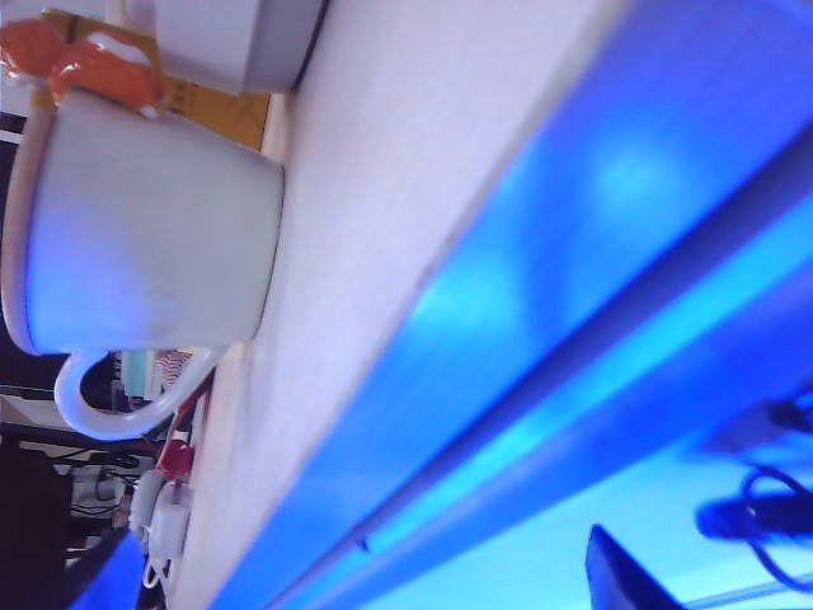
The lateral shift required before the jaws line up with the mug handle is 4.7 in to the left.
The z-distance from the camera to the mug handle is 9.3 in.
